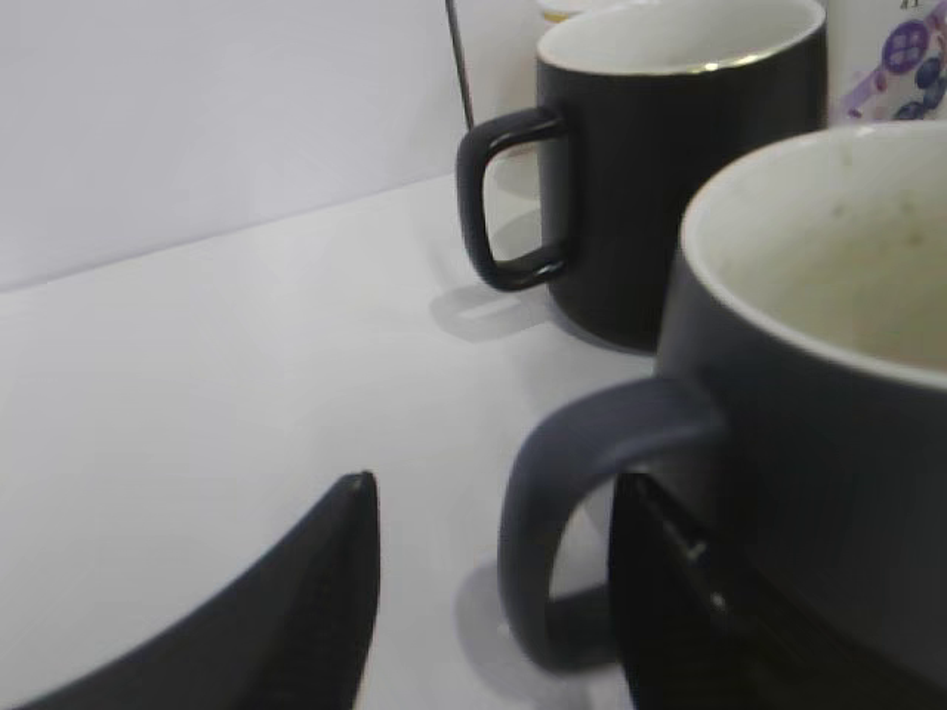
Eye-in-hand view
To shift a zoomed-in viewing window from the cup at x=659, y=89 over to the white mug at x=885, y=43, would the window move right or left? Return JSON.

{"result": "right"}

If the cup at x=659, y=89 were pushed straight away from the white mug at x=885, y=43, which way would it move from the camera's view, right or left? Return JSON.

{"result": "left"}

Of the statements the white mug at x=885, y=43 is nearer or the cup at x=659, y=89 is nearer, regarding closeness to the lens, which one holds? Return JSON.

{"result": "the cup is nearer"}

